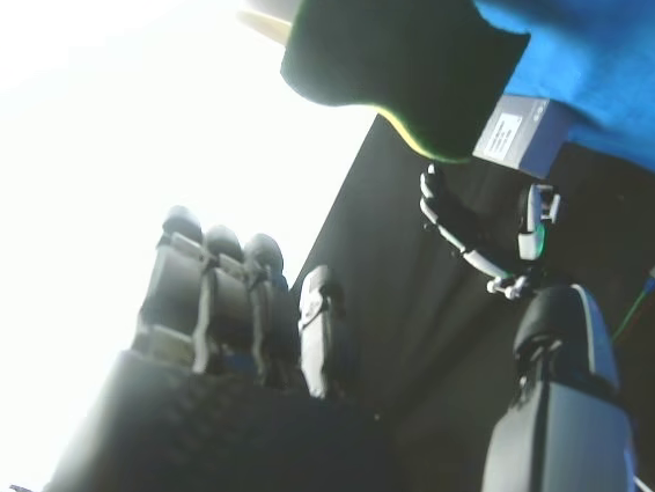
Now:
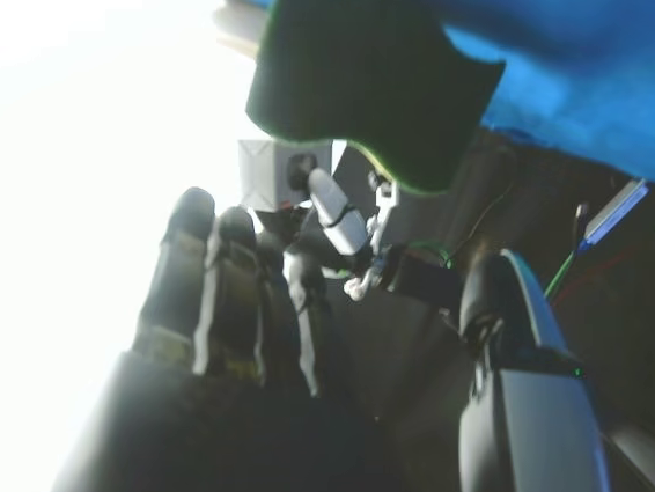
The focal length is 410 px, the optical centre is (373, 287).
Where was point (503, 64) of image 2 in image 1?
[528, 35]
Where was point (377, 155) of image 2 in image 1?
[403, 120]
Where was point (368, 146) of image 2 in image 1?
[395, 113]
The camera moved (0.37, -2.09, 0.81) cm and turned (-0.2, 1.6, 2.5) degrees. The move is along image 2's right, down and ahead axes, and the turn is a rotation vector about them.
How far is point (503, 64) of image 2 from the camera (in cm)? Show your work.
Match in image 1: (528, 35)
Lens distortion: too large to triangulate
Estimated depth ~ 17.7 cm
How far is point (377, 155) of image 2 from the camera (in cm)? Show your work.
Match in image 1: (403, 120)
Lens distortion: small
Corrected for the turn = (403, 120) rotated by (0.2, -1.6, -2.5) degrees = (384, 118)
Shift in y = 118 - 155 = -37 px
Pixels from centre = 118 - 287 = -169 px
Depth = (focal length * move down - pixels from centre * move ahead) / shift = (410 * (-2.09) - (-169) * 0.81) / (-37) = (-856.9 - (-136.89)) / (-37) = -720.01 / (-37) = 19.5 cm
